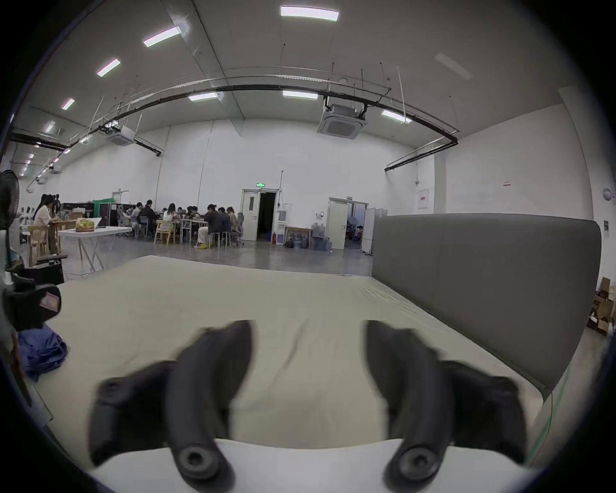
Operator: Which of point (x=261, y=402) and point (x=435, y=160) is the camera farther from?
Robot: Point (x=435, y=160).
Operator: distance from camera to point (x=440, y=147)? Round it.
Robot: 4.1 m.
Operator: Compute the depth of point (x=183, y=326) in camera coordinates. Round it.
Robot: 0.5 m.
